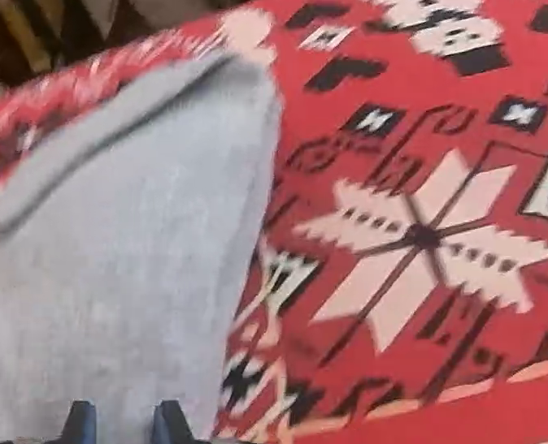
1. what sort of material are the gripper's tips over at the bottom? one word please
fabric
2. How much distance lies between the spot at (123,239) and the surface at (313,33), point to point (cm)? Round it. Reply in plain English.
Close to 20 cm.
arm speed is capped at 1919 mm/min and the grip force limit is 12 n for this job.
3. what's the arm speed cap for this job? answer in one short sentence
the arm speed is capped at 1919 mm/min.
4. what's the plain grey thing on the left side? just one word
cloth
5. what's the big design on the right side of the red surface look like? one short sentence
it's a pale pink, star-like flower with a dark center.
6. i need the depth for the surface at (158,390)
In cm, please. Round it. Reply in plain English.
Around 16 cm.
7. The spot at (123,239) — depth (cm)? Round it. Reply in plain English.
Estimated at 21 cm.
